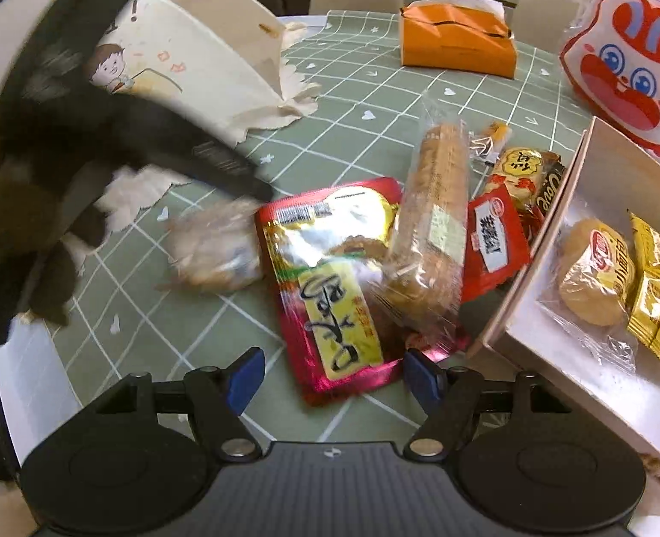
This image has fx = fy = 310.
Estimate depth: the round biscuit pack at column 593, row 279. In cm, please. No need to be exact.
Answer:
13cm
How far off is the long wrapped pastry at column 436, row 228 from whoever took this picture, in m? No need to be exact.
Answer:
0.16m
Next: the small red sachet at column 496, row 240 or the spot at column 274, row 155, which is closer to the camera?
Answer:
The small red sachet at column 496, row 240
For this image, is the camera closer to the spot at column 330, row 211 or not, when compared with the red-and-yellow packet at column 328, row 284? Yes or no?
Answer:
No
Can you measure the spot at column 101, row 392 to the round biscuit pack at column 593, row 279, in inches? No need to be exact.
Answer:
13in
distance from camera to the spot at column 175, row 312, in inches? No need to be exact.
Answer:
8in
